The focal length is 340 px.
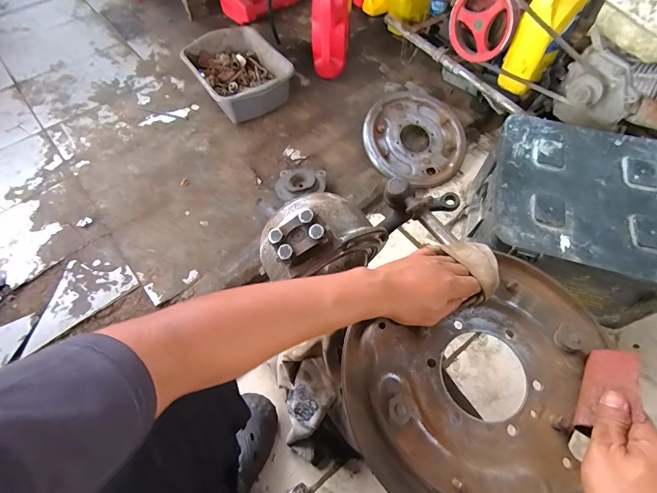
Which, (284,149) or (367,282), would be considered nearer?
(367,282)

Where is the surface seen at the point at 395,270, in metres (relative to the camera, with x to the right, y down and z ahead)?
(0.072, 0.026, 0.365)

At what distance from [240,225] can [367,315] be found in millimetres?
585

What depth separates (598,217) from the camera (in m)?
0.65

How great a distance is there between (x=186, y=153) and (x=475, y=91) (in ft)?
2.89

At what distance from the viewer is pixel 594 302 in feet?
2.23

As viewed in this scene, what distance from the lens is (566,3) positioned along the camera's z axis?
77.1 cm

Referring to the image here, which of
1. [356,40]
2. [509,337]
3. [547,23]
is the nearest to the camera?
[509,337]

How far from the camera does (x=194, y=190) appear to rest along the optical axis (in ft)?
3.02

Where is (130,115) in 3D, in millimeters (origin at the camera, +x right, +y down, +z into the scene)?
(-595, -396, 1026)

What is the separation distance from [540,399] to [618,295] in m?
0.43

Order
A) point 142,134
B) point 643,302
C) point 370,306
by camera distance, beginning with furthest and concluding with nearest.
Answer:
point 142,134 → point 643,302 → point 370,306

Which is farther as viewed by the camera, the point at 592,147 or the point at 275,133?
the point at 275,133

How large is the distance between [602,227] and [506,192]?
177mm

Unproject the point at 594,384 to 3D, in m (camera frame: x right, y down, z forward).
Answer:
(0.267, 0.139, 0.342)

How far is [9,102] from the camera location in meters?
1.00

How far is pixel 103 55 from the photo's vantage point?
1119 mm

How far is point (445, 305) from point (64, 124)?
116.7cm

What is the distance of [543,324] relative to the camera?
393mm

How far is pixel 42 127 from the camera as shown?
0.97 m

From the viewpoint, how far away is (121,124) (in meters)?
1.01

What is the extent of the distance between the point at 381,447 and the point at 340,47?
1078mm

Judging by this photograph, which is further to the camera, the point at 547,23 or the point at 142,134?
the point at 142,134
